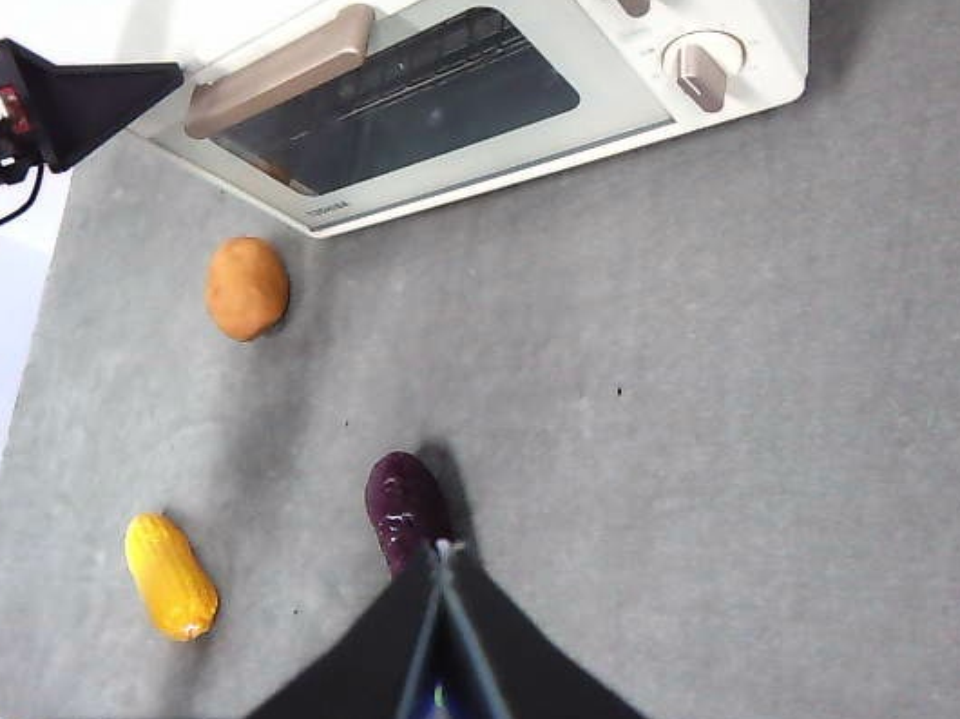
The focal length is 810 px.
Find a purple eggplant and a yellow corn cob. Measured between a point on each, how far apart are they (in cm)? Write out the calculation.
Purple eggplant: pixel (404, 506), depth ≈ 48.6 cm
Yellow corn cob: pixel (171, 578), depth ≈ 60.9 cm
Offset in the image plane ≈ 19.3 cm
Depth offset = 60.9 - 48.6 = 12.3 cm
Distance = √(offset in the image plane² + depth offset²) = √(19.3² + 12.3²) = 22.9 cm
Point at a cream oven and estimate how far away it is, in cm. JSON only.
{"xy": [451, 105], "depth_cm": 44.6}
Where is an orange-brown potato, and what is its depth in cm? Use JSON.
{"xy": [247, 287], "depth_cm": 62.8}
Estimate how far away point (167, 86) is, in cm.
43.5
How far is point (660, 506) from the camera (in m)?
0.423
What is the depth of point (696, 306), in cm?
44.2
